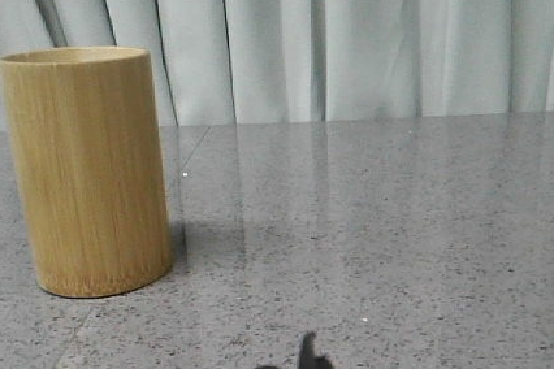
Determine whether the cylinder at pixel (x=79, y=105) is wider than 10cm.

No

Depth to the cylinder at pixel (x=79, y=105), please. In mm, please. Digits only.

324

